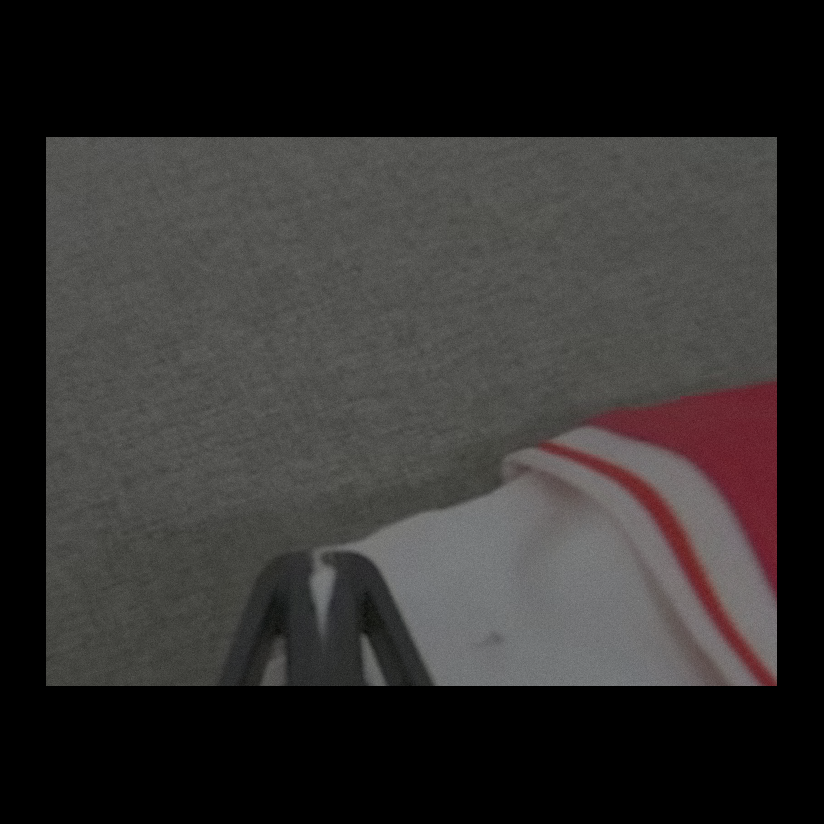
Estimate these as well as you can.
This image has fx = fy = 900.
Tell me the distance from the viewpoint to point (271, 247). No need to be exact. approx. 22 centimetres
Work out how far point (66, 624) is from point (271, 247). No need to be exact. approx. 10 centimetres
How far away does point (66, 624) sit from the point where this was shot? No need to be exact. approx. 17 centimetres
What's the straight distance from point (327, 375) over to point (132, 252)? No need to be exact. approx. 6 centimetres
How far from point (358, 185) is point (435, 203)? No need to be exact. approx. 2 centimetres
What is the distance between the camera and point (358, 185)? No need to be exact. approx. 23 centimetres
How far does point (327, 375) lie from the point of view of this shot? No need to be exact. approx. 20 centimetres
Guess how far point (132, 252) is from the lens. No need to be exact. approx. 21 centimetres
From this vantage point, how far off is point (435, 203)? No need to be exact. approx. 23 centimetres
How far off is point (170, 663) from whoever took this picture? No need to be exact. approx. 17 centimetres
